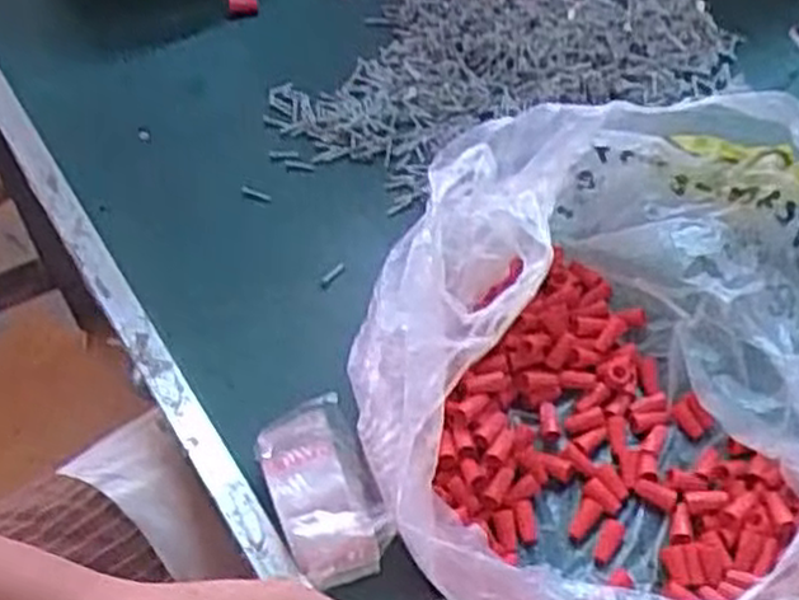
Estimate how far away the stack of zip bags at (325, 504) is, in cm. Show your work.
Edge pixels: (291, 411), (358, 580)
Physical span: about 10.0 cm
Span in the image = sqrt((358 - 291)^2 + (580 - 411)^2) = 182 px
Focal length: about 990 px
Distance = focal length * physical span / span in the image = 990 * 10.0 / 182 = 54.4 cm
